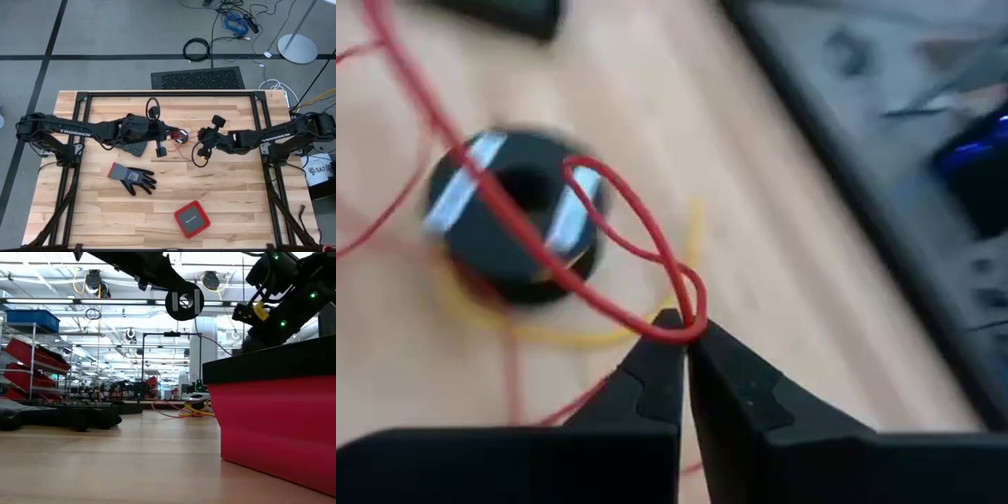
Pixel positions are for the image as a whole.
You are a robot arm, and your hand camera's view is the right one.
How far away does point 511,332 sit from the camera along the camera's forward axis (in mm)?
184

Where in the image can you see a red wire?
[681,298]

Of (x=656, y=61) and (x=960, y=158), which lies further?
(x=960, y=158)

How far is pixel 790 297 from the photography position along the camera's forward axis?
27.1cm

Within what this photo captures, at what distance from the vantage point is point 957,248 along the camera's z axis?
1959 mm

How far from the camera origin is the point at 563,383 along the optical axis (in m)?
0.185

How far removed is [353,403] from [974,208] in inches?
96.56

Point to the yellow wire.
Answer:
(549,333)

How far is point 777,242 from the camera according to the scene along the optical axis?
0.943 feet

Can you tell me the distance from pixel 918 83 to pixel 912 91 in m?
0.162

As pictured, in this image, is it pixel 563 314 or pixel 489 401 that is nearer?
pixel 489 401

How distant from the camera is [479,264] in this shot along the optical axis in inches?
6.08

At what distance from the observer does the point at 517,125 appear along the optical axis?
9.18 inches

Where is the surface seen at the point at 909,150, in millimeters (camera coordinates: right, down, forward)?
(1102, -473, 2184)

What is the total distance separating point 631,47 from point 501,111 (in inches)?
4.60

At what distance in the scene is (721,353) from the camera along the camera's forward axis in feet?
0.274

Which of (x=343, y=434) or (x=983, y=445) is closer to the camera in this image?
(x=983, y=445)

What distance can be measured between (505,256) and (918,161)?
2.394m

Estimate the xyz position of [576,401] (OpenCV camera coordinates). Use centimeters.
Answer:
(-4.0, 6.2, 18.5)
